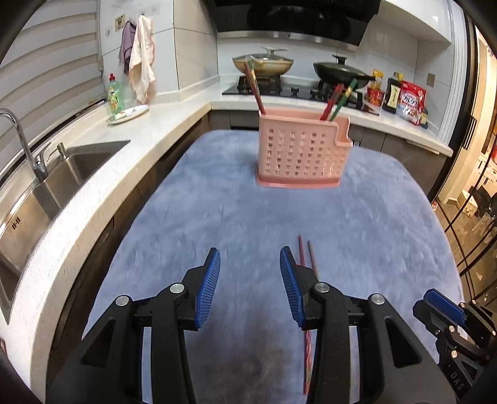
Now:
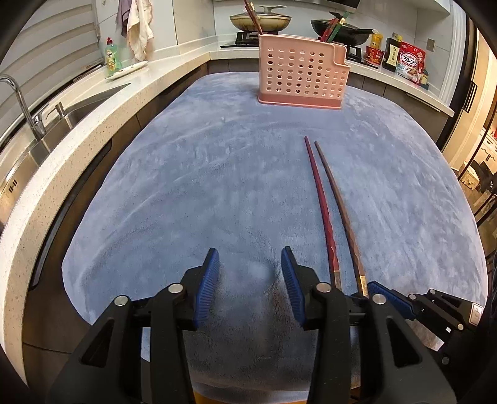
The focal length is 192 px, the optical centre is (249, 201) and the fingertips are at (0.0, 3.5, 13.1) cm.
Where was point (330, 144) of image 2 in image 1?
[323, 240]
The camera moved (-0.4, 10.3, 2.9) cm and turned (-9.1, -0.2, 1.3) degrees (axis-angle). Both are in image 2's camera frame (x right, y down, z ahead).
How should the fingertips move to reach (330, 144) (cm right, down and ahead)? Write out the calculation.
Same point in image 1: (323, 240)
Lens distortion: too large to triangulate
Depth ≈ 27.0 cm
Right of the camera ≈ 12.8 cm
Down from the camera ≈ -9.0 cm
Offset = (right, down, depth) - fingertips = (12.8, -9.0, 27.0) - (0.0, 3.5, 13.1) = (12.8, -12.5, 13.9) cm
Would the fingertips close on that exact spot? no
